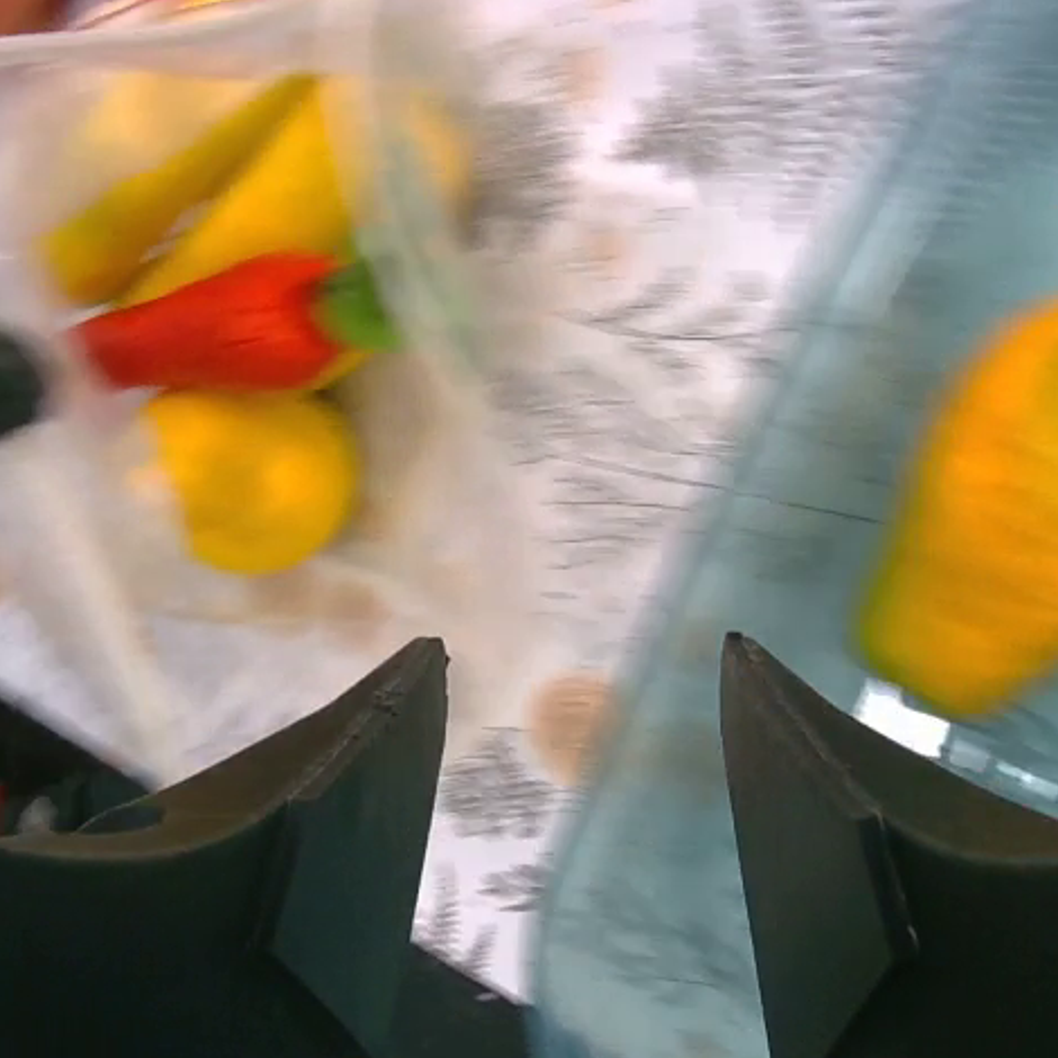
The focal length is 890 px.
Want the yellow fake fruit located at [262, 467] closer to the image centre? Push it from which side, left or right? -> Left.
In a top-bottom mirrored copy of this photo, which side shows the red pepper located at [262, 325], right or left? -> Left.
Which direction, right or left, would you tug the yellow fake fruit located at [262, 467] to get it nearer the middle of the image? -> Right.
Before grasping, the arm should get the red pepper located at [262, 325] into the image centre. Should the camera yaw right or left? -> Left.
